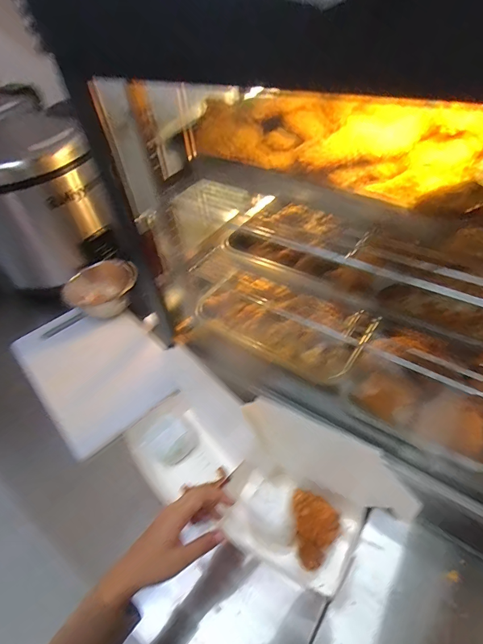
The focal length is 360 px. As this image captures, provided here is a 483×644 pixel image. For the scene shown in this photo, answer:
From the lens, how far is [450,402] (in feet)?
1.504

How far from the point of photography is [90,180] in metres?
0.851

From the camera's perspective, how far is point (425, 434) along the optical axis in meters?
0.466

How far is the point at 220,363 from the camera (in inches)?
26.49

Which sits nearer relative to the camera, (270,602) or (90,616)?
(90,616)

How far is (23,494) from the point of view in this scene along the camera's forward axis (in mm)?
1594

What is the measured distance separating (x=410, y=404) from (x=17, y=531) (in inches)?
74.31

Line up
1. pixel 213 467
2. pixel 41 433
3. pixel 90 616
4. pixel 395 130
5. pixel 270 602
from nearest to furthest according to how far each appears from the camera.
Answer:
1. pixel 90 616
2. pixel 395 130
3. pixel 213 467
4. pixel 270 602
5. pixel 41 433

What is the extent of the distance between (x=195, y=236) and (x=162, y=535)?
0.412m

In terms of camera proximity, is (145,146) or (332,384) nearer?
(145,146)

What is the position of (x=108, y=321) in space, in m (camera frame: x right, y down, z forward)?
(-0.338, -0.002, 0.909)

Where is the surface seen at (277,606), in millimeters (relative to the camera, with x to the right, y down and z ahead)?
(86, 678, 854)

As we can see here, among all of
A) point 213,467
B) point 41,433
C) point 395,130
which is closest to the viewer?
point 395,130

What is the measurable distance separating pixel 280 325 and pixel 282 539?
312mm

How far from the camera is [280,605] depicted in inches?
33.65

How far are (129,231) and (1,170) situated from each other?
0.304 metres

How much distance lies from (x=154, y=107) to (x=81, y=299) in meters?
0.555

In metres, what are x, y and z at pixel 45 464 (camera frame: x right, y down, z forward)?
(-0.870, 0.633, 1.585)

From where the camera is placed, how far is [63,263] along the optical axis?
4.092ft

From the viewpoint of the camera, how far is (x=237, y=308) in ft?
2.070

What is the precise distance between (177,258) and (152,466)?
1.169ft

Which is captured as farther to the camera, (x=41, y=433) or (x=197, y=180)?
(x=41, y=433)

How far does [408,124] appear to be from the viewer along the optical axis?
1.340 feet
